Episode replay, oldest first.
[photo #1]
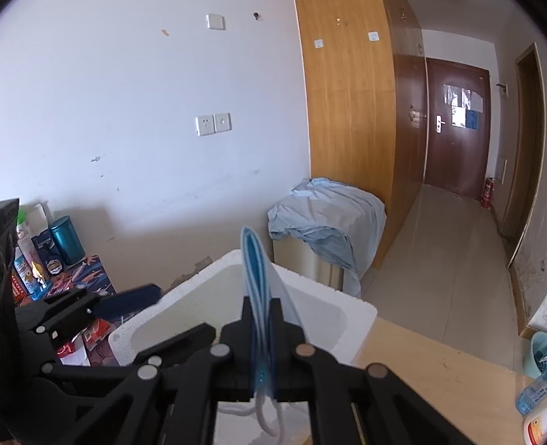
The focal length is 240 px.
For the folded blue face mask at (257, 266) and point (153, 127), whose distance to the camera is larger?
point (153, 127)
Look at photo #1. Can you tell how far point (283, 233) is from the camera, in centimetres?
approx. 128.6 cm
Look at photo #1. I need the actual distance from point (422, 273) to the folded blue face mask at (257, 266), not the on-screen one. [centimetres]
approx. 179.0 cm
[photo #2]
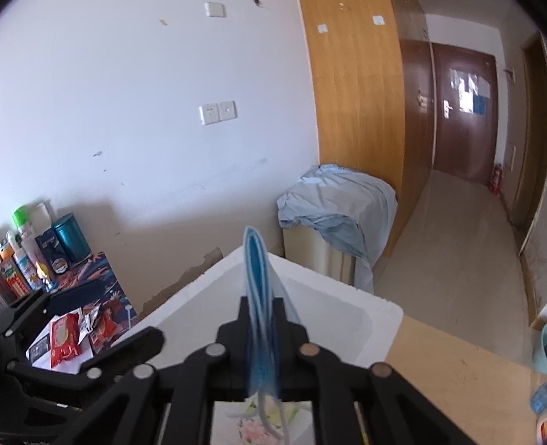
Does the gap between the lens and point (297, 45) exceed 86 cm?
yes
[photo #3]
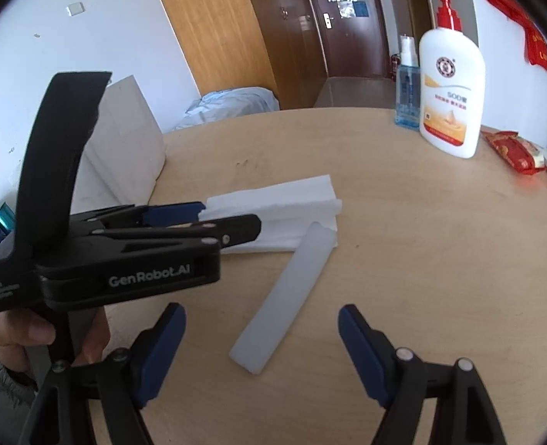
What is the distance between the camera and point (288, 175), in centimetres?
approx. 23.8 cm
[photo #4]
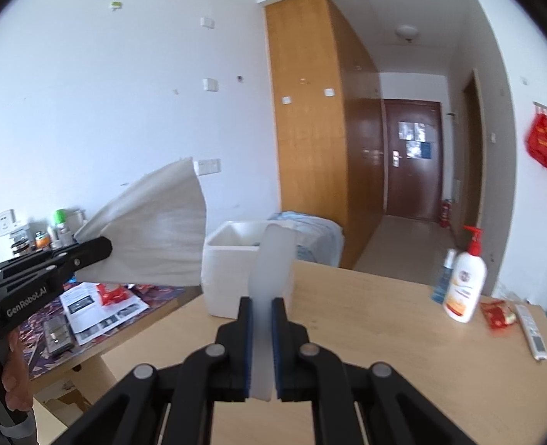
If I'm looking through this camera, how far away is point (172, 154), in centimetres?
approx. 111.0 cm
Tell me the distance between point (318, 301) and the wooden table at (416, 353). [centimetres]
approx. 24.8 cm
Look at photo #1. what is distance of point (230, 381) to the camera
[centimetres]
approx. 6.3 cm
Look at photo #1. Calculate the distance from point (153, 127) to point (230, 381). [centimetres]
approx. 91.5 cm
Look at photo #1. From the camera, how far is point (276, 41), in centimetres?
approx. 106.5 cm
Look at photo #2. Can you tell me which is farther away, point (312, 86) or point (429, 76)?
point (429, 76)
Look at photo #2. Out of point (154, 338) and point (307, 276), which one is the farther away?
point (307, 276)
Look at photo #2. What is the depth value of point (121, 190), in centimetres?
approx. 70.4 cm
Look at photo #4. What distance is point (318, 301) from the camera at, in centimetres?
approx. 49.9 cm
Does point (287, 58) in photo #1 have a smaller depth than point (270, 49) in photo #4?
yes
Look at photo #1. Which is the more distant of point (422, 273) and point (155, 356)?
point (422, 273)
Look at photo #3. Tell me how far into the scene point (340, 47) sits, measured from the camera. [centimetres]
approx. 275.0 cm
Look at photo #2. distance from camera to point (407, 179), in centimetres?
approx. 137.4 cm
